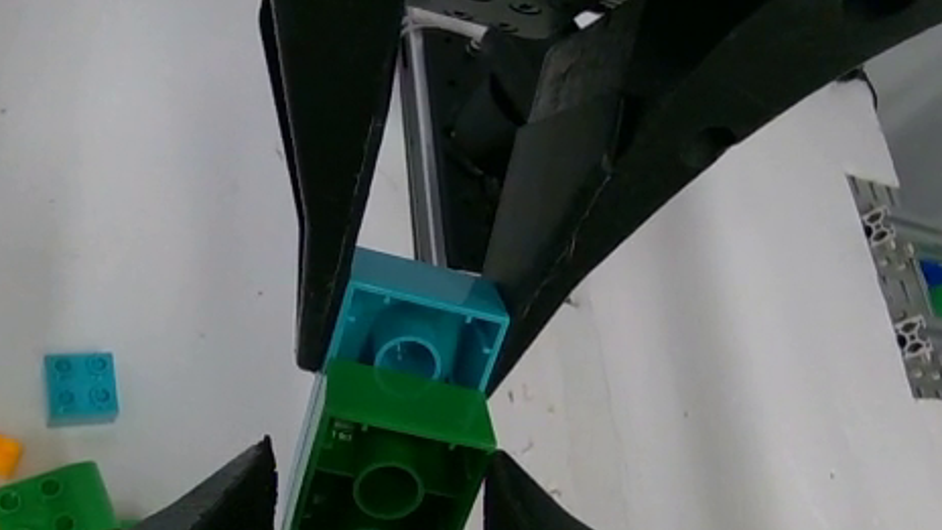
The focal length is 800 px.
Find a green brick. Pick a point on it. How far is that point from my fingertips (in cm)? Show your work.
Where the fingertips would meet: pixel (373, 465), depth ≈ 14.9 cm
Green brick: pixel (396, 445), depth ≈ 14.5 cm
Ahead = object depth - fingertip depth = 14.5 - 14.9 = -0.4 cm
Right of the fingertips ≈ 0.4 cm
Down from the fingertips ≈ -0.4 cm
Distance = √(ahead² + right² + down²) = √((-0.4)² + 0.4² + (-0.4)²) = 0.7 cm
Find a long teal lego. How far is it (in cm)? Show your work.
Pixel: (419, 319)
Edge pixels: (344, 305), (500, 341)
Apparent span = √((500 - 344)² + (341 - 305)²) = 160 px
True span ≈ 3.1 cm
Depth = focal length · true span / apparent span = 800 · 3.1 / 160 = 15.5 cm
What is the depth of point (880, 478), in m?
0.667
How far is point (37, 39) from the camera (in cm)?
45.1
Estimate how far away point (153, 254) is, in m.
0.440
